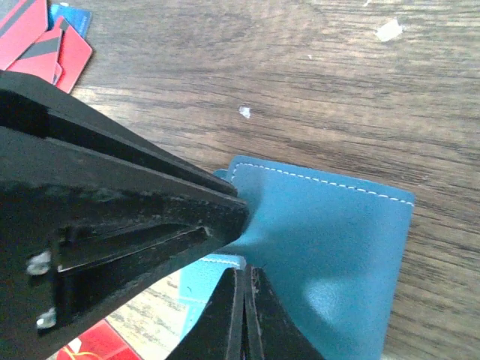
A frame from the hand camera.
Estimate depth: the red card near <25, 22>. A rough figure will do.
23 centimetres
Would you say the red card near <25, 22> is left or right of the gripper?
left
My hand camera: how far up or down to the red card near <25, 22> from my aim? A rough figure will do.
up: 9 centimetres
